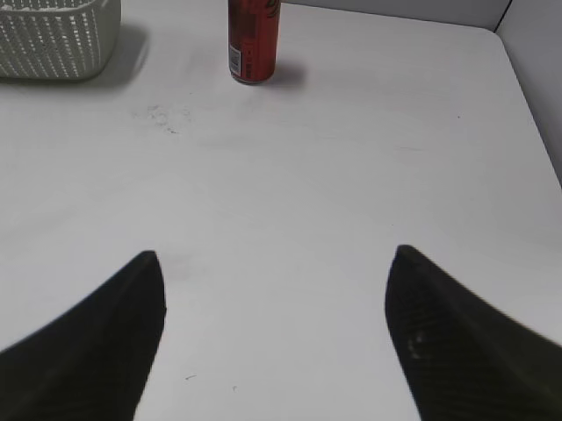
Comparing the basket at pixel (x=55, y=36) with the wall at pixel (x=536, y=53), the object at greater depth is the wall.
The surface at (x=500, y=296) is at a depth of 34.1 centimeters.
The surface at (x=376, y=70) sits 52.3 centimeters from the camera.
